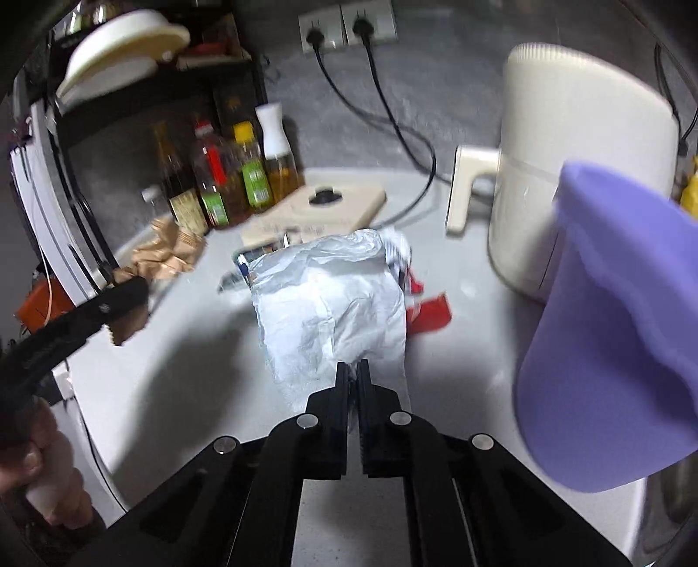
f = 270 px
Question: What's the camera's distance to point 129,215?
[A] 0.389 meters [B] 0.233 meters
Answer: [A] 0.389 meters

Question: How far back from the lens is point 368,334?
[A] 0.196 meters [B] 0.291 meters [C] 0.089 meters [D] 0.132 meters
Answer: [D] 0.132 meters

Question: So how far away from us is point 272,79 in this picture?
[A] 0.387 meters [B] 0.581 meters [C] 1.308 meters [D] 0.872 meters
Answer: [A] 0.387 meters

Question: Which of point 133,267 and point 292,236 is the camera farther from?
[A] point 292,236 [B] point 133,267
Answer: [A] point 292,236

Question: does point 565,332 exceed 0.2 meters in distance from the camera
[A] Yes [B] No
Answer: [B] No

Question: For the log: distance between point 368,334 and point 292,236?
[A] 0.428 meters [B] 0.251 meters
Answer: [B] 0.251 meters

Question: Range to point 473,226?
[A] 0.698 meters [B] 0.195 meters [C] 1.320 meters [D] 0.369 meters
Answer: [D] 0.369 meters

